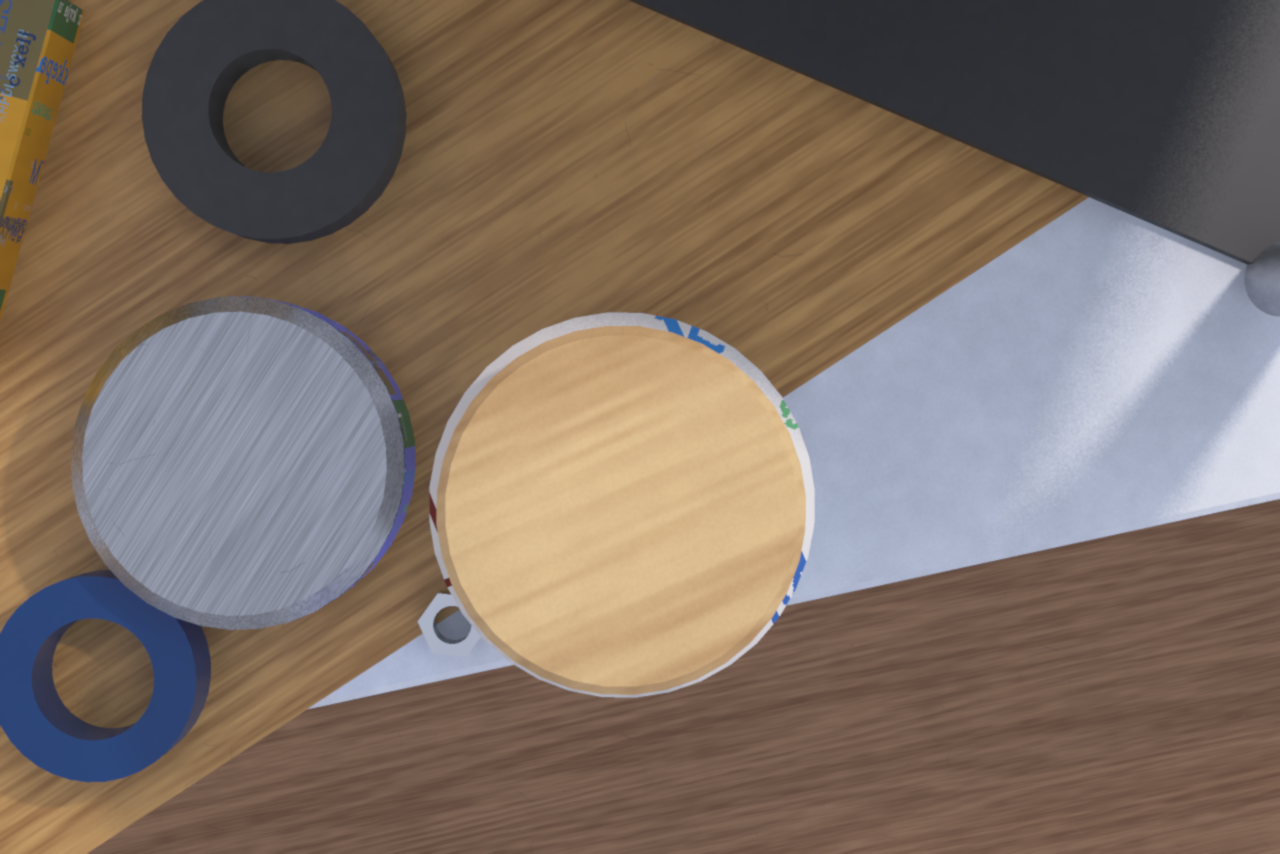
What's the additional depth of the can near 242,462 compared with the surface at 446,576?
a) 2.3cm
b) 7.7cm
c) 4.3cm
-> b
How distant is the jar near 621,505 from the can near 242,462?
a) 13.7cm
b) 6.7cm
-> a
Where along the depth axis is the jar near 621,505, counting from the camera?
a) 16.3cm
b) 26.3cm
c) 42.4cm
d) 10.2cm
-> c
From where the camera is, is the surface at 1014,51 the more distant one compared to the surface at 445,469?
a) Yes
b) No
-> a
